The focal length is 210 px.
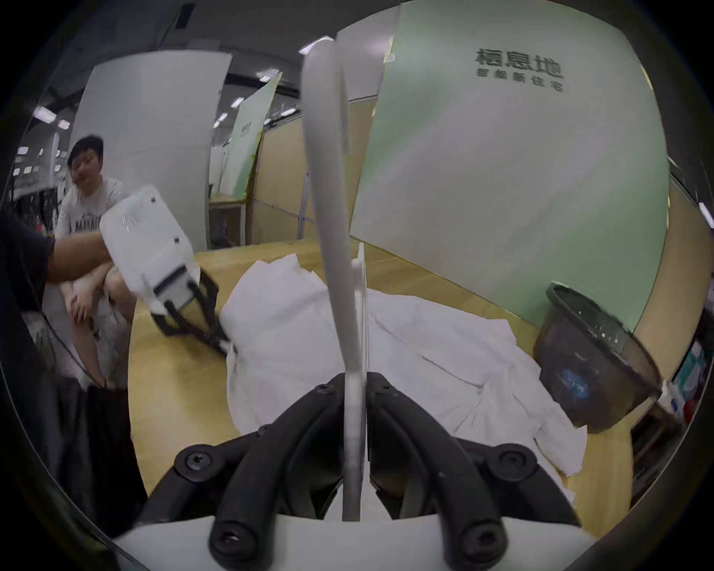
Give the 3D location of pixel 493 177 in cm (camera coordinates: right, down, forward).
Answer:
(39.8, -31.6, 47.7)

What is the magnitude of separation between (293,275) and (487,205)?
22.35 inches

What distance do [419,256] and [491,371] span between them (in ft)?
1.631

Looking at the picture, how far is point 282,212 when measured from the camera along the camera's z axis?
4.338 ft

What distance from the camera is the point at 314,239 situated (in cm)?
79.3

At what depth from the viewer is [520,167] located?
413mm

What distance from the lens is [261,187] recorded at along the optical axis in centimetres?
155.3

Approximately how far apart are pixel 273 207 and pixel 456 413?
1.601 m

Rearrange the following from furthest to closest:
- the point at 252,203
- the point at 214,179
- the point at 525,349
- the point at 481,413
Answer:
the point at 214,179 → the point at 252,203 → the point at 525,349 → the point at 481,413

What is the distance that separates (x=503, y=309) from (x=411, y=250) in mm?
370

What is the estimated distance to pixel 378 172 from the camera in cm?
74.7

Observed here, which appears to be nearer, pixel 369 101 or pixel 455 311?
pixel 455 311

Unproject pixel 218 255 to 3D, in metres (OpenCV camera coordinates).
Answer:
(-0.399, -0.086, 0.521)

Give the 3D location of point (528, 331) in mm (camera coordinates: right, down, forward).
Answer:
(467, 123, 441)

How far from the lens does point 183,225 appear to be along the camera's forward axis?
1.170m

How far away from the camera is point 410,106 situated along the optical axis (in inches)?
22.71

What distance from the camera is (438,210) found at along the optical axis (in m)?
0.623

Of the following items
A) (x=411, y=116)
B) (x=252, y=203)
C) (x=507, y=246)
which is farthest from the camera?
(x=252, y=203)

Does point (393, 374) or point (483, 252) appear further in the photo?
point (483, 252)

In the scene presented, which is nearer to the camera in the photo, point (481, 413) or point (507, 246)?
point (481, 413)

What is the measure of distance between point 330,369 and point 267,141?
1923 mm

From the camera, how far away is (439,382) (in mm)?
259

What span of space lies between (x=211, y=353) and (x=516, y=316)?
2.383 ft
